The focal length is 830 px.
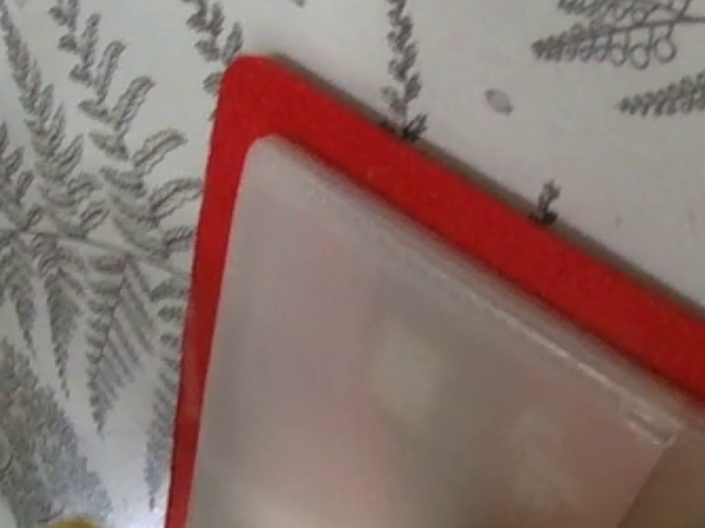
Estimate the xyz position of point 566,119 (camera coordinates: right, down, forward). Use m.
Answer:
(0.020, -0.014, 0.078)

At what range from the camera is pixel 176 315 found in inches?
5.32

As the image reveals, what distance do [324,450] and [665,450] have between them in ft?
0.158

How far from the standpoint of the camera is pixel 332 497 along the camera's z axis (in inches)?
4.28

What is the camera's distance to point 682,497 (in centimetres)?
7.2

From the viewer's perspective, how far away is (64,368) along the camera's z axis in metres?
0.170

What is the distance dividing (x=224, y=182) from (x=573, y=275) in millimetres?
53

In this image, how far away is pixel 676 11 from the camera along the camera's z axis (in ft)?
0.222

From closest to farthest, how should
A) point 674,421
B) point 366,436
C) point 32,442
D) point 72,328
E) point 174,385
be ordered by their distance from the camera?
point 674,421, point 366,436, point 174,385, point 72,328, point 32,442

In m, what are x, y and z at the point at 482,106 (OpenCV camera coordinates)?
(0.013, -0.016, 0.084)

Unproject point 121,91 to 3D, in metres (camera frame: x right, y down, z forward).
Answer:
(-0.035, -0.026, 0.129)

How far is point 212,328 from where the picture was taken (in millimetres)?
123

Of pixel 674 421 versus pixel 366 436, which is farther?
pixel 366 436

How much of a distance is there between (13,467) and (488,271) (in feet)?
0.529

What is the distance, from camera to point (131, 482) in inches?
6.38

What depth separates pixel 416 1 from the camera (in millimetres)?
86

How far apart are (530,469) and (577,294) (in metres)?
0.019

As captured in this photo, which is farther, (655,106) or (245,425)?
(245,425)

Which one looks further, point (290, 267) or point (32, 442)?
point (32, 442)

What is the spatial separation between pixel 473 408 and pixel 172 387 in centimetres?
7.0

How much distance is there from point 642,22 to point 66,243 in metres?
0.116

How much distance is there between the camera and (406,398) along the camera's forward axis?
0.094 metres

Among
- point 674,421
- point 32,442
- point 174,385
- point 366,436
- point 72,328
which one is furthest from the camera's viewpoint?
point 32,442
